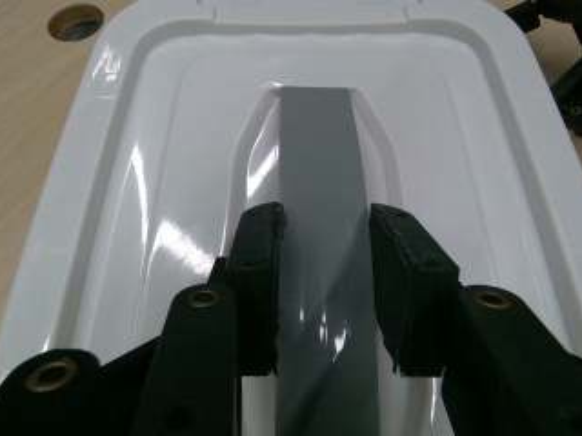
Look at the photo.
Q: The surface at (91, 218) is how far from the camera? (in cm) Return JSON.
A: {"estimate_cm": 10.4}
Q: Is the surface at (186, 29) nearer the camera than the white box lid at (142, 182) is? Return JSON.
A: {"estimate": false}
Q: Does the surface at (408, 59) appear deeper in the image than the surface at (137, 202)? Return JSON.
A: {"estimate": true}
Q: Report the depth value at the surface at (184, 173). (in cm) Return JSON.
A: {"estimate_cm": 12.2}
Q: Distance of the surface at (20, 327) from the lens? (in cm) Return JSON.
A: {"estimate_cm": 8.9}
